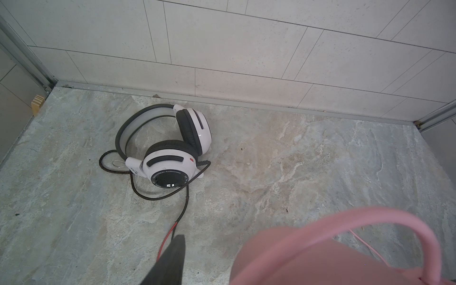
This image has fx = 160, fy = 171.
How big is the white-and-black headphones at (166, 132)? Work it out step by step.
Actual span ≈ 17.3 cm
Edges: (147, 178), (178, 104)
Span in the image = sqrt((178 - 147)^2 + (178 - 104)^2) = 80 px
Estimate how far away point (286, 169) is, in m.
0.398
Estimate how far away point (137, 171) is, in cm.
30.6
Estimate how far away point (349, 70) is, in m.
0.417
